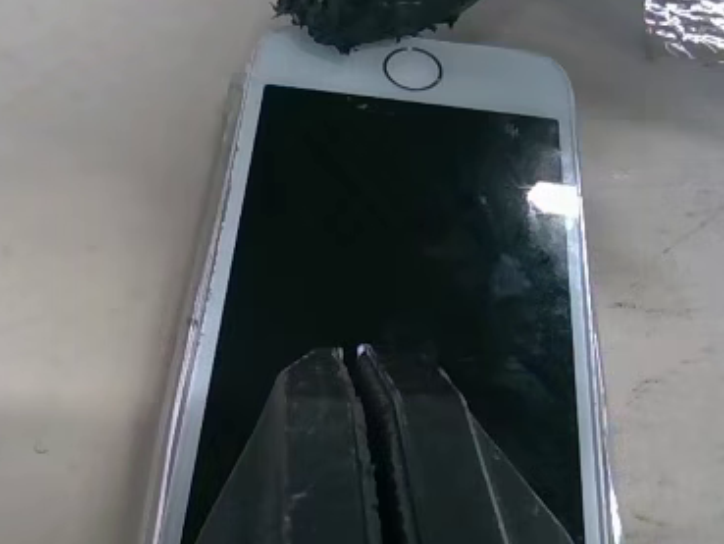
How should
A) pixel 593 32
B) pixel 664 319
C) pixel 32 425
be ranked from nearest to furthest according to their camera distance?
pixel 32 425 < pixel 664 319 < pixel 593 32

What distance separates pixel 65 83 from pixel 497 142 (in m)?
0.084

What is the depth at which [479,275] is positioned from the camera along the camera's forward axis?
12.9 centimetres

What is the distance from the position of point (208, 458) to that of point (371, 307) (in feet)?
0.116

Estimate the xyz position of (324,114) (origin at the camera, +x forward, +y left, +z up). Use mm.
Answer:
(146, 7, 29)

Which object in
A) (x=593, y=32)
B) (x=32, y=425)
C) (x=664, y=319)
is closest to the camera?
(x=32, y=425)

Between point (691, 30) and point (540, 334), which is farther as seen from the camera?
point (691, 30)

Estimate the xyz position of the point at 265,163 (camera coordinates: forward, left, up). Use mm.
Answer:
(137, 17, 19)

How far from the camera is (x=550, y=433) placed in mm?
114

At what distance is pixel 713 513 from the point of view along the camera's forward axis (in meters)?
0.113

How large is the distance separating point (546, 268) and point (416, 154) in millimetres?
31

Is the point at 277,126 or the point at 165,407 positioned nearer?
the point at 165,407

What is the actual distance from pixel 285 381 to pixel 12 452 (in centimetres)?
4.5

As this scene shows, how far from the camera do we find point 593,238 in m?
0.142

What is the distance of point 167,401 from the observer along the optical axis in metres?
0.111

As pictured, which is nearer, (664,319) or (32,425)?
(32,425)

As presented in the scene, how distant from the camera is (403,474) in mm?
67

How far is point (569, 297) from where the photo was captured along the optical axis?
0.129 metres

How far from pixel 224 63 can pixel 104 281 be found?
0.189 ft

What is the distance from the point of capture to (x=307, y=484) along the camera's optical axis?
65 mm

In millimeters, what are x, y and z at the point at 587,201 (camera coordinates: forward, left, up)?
(147, -41, 13)

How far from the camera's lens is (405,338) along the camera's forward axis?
0.394 feet

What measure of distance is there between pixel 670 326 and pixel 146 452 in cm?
8.7
